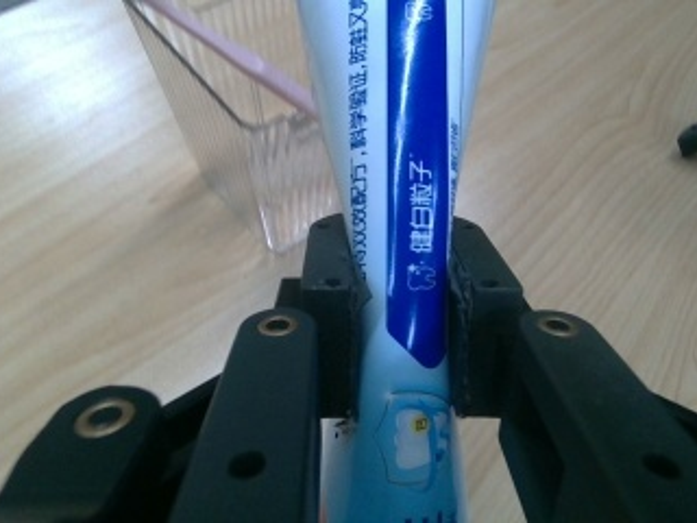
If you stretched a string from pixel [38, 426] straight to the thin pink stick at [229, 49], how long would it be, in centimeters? 19.7 centimeters
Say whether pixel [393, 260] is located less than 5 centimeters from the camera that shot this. No
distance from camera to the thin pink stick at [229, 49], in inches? 8.6 inches
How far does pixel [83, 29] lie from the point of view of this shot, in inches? 13.7 inches
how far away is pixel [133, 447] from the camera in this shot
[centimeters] 5.5 centimeters
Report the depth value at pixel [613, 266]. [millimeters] 279 millimeters
